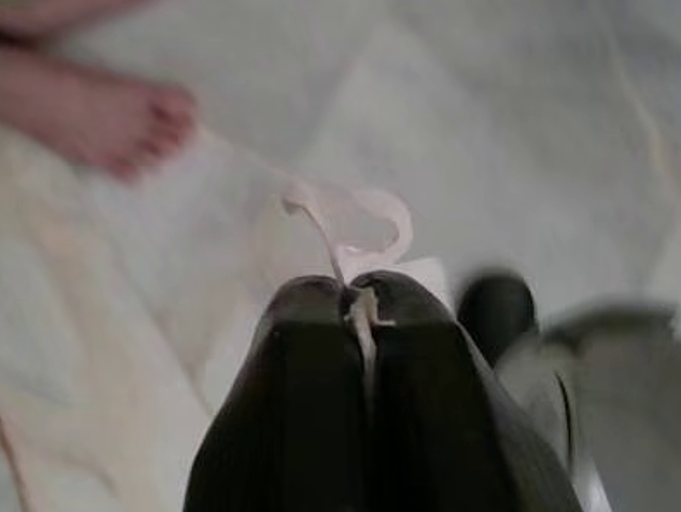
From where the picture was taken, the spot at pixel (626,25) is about 64 cm away.
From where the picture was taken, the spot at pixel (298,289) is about 9 cm away.
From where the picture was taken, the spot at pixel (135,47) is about 66 cm away.
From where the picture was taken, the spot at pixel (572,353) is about 33 cm away.
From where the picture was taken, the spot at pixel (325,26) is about 65 cm away.
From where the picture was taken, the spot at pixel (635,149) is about 64 cm away.
